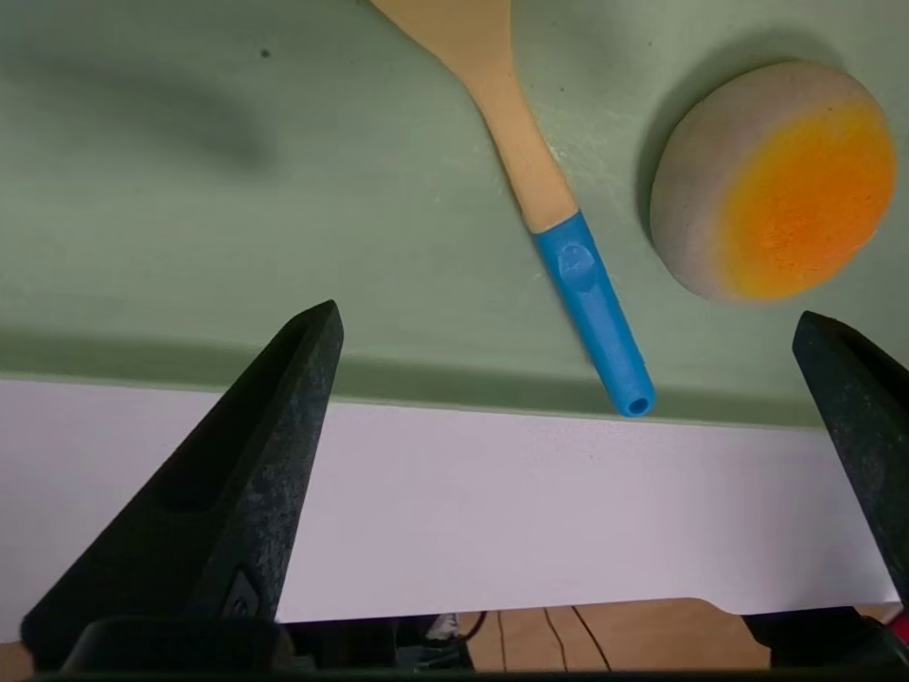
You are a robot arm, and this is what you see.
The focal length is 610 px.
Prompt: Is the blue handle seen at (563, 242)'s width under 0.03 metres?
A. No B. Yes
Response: B.

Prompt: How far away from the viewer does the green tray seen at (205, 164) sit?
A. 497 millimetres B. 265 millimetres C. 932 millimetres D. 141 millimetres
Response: D.

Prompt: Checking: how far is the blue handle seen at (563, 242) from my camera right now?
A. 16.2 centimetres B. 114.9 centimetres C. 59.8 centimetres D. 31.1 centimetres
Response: A.

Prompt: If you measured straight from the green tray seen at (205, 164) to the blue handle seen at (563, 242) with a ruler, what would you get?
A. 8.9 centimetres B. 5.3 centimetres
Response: A.

